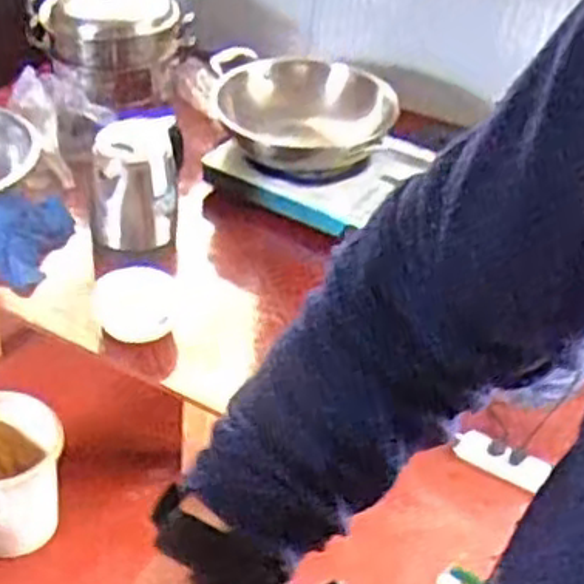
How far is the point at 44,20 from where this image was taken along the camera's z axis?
1.65 m

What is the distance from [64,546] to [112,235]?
19.98 inches

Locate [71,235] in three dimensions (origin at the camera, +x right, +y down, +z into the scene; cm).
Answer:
(-35.7, -9.2, 147.9)

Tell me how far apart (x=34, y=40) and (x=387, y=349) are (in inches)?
59.45

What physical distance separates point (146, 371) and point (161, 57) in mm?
667

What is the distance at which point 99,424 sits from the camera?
1.86 metres

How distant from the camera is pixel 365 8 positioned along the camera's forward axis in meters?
1.95

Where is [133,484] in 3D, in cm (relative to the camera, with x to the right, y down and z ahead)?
(-27.1, 32.9, 153.0)

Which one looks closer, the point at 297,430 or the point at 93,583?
the point at 297,430

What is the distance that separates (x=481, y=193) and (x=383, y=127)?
1249 mm

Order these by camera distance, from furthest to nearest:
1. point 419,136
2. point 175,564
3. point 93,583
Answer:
1. point 419,136
2. point 93,583
3. point 175,564

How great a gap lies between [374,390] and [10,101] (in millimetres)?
1423

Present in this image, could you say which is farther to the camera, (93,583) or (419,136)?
(419,136)

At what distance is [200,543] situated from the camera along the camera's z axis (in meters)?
0.38

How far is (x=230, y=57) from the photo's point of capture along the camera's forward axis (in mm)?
1682

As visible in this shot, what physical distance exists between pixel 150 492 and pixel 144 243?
43.2 cm

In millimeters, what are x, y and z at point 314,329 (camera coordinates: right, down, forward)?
(9, 16, 393)

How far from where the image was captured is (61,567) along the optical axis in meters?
1.41

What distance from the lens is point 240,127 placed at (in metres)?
1.53

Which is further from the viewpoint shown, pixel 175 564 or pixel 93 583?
pixel 93 583

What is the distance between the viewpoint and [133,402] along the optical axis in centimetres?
191.8

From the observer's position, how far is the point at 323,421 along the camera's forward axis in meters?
0.38

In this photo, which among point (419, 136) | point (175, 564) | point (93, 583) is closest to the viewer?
point (175, 564)
